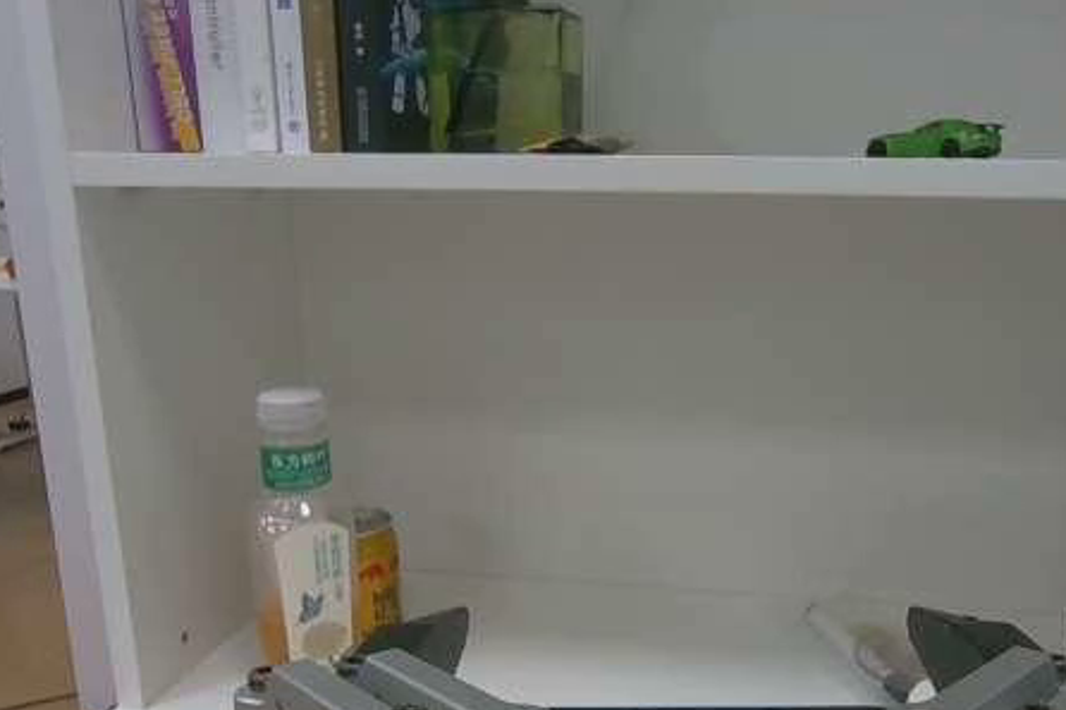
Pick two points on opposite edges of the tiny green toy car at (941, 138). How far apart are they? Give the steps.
Actual span ≈ 7.5 cm
Opposite edges: (873, 138), (1000, 138)
Span in pixels = 1000 - 873 = 127 px
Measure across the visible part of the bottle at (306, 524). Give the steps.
Actual span ≈ 5.3 cm
Opposite edges: (254, 527), (343, 523)
Span in pixels = sqrt((343 - 254)^2 + (527 - 523)^2) = 89 px
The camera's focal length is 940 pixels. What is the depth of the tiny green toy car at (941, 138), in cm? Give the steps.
Distance from the camera = focal length * actual span / span in pixels = 940 * 7.5 / 127 = 55.5 cm
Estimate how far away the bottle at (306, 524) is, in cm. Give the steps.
Distance from the camera = focal length * actual span / span in pixels = 940 * 5.3 / 89 = 56.0 cm
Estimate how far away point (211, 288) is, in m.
0.65
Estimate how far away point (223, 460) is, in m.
0.67
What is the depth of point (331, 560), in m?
0.58
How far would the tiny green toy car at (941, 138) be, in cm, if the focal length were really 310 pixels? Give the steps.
Distance from the camera = focal length * actual span / span in pixels = 310 * 7.5 / 127 = 18.3 cm
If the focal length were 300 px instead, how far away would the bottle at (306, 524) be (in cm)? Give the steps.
Distance from the camera = focal length * actual span / span in pixels = 300 * 5.3 / 89 = 17.9 cm
